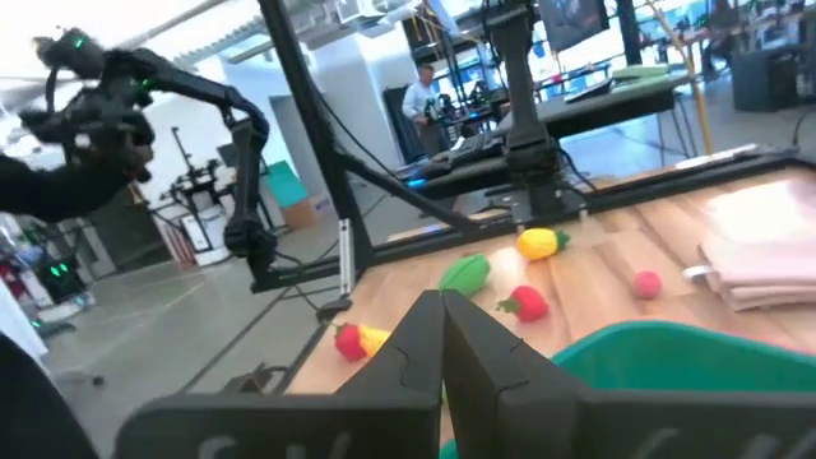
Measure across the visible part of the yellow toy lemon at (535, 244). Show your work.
Real size ~ 7.4 cm
Endpoints: (517, 244), (566, 244)
Size in pixels = 566 - 517 = 49 px
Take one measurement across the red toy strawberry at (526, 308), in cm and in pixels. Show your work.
Real size ~ 4.0 cm
Endpoints: (511, 293), (537, 319)
Size in pixels = sqrt((537 - 511)**2 + (319 - 293)**2) = 37 px
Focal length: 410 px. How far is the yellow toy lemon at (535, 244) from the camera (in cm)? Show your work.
Distance = focal length * real size / size in pixels = 410 * 7.4 / 49 = 61.9 cm
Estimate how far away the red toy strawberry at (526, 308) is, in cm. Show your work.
Distance = focal length * real size / size in pixels = 410 * 4.0 / 37 = 44.3 cm
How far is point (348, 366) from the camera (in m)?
0.500
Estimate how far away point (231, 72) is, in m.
5.112
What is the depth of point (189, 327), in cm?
334.6
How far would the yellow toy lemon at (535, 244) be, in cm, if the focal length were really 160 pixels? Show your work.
Distance = focal length * real size / size in pixels = 160 * 7.4 / 49 = 24.2 cm
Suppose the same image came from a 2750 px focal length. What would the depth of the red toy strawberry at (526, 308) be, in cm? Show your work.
Distance = focal length * real size / size in pixels = 2750 * 4.0 / 37 = 297.3 cm
